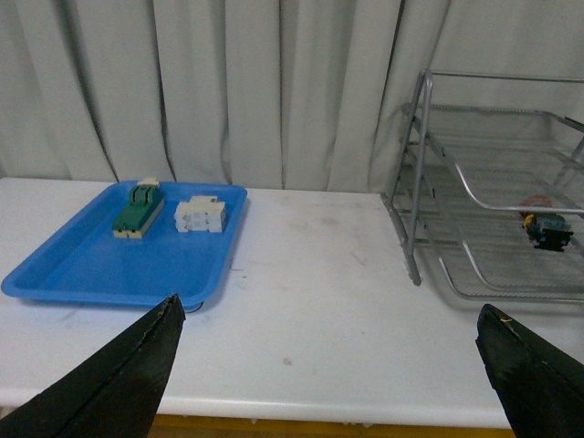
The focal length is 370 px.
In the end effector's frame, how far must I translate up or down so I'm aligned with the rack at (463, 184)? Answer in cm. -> down by 9.3 cm
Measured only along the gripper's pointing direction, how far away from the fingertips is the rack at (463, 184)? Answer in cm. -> 29.1 cm
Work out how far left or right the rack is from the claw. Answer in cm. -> right by 18.1 cm
